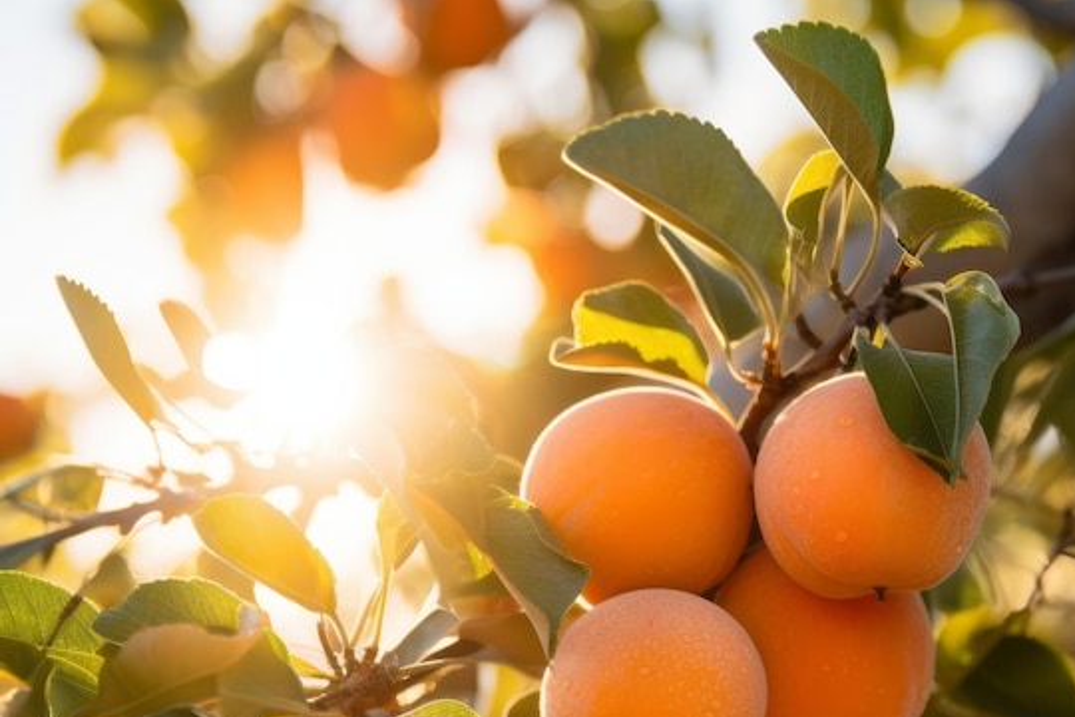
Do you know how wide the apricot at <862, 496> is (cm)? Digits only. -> 4
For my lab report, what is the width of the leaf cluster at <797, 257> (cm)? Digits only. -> 10
